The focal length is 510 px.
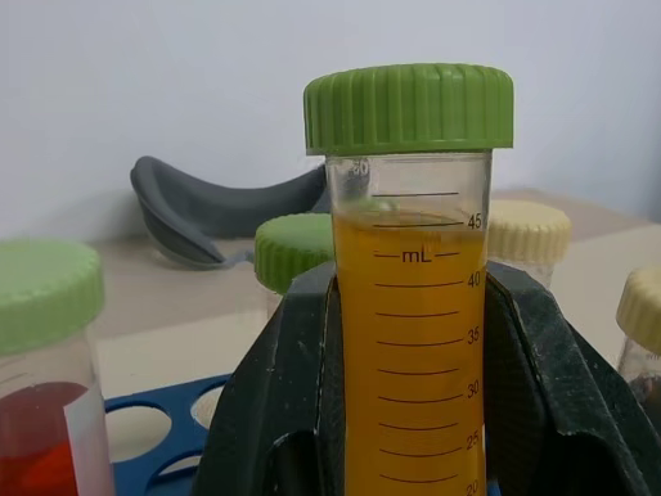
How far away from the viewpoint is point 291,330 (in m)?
0.076

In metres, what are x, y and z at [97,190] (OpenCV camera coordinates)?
(-0.204, -0.050, 0.456)

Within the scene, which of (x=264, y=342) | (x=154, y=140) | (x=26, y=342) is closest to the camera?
(x=264, y=342)

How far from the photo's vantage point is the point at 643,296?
0.371 ft

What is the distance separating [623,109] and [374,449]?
879 mm

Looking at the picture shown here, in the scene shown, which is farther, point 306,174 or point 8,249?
point 306,174

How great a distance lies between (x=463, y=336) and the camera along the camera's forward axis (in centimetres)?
8.2

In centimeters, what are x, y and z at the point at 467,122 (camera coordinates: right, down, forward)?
(1.9, -1.8, 7.1)

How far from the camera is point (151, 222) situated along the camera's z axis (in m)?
0.397

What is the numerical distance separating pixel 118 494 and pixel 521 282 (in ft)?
0.408

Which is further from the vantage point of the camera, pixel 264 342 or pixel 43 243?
pixel 43 243

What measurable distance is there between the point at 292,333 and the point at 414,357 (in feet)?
0.067

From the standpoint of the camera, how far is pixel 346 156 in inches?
3.08

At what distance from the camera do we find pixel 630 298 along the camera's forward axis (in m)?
0.116

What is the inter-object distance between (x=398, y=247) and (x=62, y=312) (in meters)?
0.072

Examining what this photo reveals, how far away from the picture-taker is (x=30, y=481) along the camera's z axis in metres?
0.120

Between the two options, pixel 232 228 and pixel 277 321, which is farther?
pixel 232 228

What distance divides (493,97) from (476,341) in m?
0.039

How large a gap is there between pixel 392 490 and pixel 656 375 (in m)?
0.069

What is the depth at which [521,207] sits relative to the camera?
0.159 metres

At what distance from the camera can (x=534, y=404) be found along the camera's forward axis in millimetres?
62

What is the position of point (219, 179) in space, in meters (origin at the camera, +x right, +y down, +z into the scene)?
(-0.108, -0.068, 0.504)

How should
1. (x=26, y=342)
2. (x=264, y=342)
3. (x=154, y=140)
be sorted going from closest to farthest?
(x=264, y=342), (x=26, y=342), (x=154, y=140)
